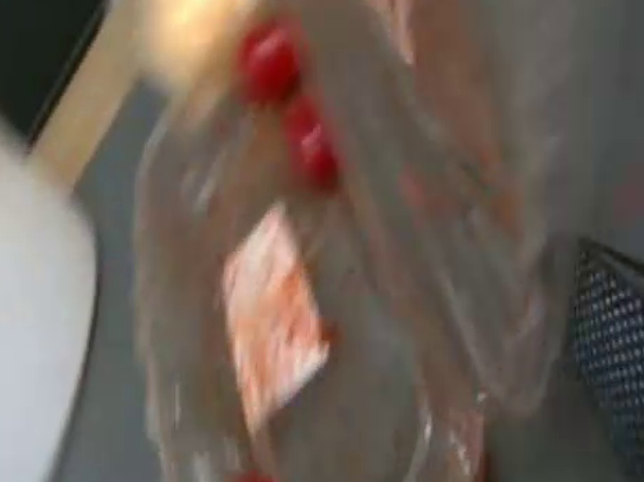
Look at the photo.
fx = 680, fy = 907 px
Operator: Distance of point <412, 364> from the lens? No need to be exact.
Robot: 19 cm
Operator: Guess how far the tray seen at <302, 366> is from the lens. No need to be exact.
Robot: 21 cm
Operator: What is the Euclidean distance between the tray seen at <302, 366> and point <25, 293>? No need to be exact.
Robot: 20 cm
